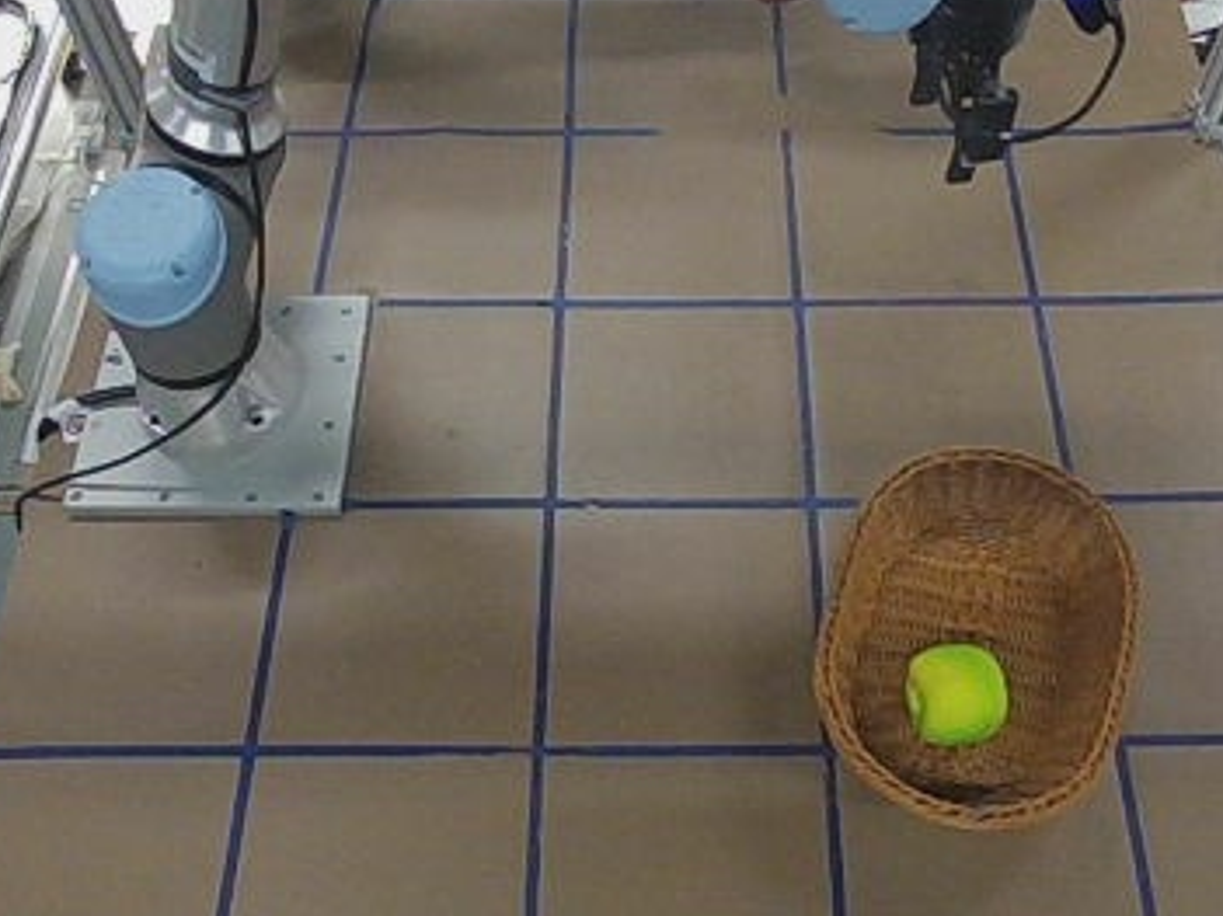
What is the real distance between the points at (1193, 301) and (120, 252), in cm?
101.0
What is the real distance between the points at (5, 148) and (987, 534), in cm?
205.8
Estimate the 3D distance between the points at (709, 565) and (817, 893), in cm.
30.7
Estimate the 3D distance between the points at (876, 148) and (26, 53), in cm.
185.8
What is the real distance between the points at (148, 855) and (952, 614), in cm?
69.2
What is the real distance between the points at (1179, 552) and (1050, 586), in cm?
13.5
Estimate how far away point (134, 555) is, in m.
1.154
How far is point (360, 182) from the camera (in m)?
1.387
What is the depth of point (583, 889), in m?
1.007
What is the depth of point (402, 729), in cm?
107.7
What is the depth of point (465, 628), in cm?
112.0
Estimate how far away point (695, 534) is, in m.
1.165
